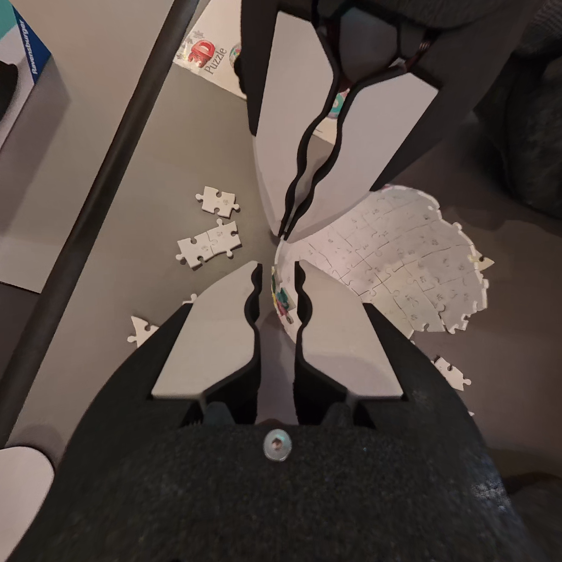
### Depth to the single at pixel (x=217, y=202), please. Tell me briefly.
Looking through the camera, the single at pixel (x=217, y=202) is about 23.3 centimeters away.

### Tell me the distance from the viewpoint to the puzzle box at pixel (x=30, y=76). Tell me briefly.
Measured from the camera, the puzzle box at pixel (x=30, y=76) is 22.5 centimeters away.

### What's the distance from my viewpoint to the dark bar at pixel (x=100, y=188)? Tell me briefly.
From the viewpoint of this photo, the dark bar at pixel (x=100, y=188) is 22.6 centimeters away.

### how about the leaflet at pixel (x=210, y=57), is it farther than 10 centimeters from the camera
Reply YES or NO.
YES.

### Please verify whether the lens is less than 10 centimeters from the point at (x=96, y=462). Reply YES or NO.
YES.

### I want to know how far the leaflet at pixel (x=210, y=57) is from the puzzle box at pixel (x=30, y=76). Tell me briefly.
From the leaflet at pixel (x=210, y=57) to the puzzle box at pixel (x=30, y=76) it is 17.1 centimeters.

